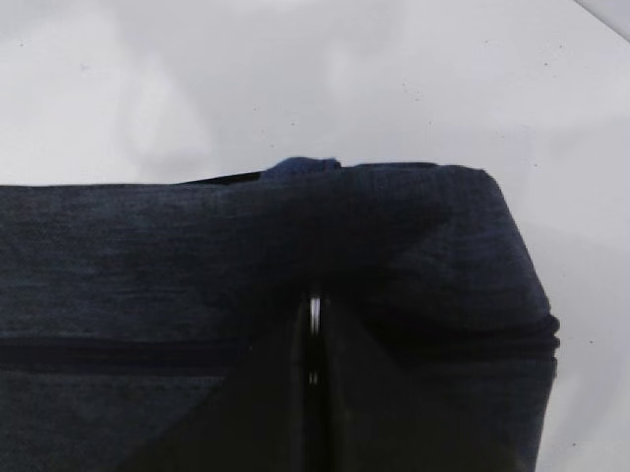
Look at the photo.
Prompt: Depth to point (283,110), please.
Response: I'd say 13.9 inches.

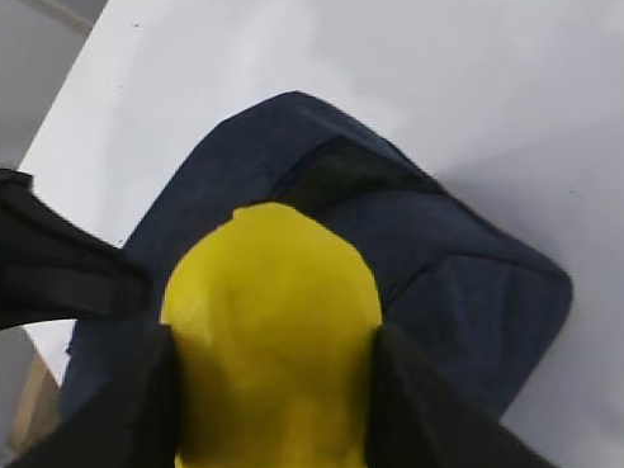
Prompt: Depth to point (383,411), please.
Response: I'd say 4.0 inches.

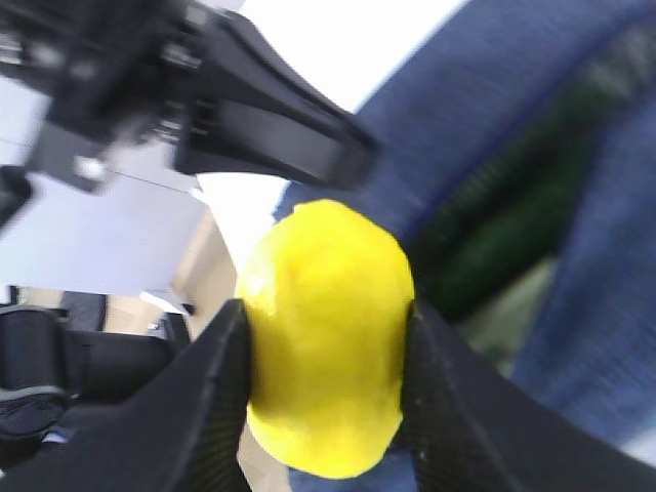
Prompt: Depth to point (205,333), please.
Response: I'd say 3.9 inches.

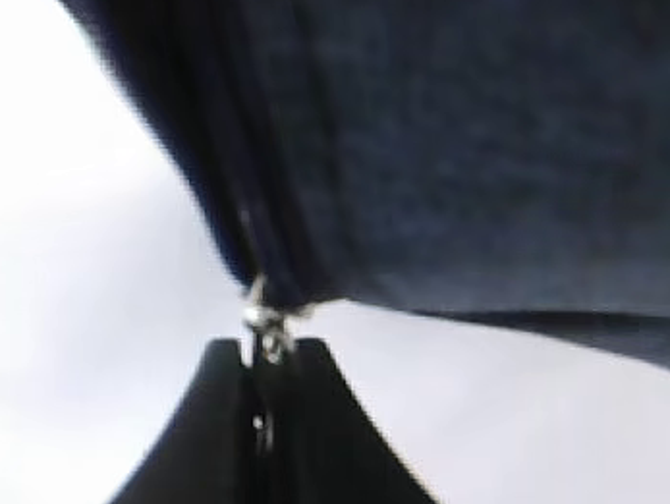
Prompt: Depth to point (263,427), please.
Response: I'd say 4.2 inches.

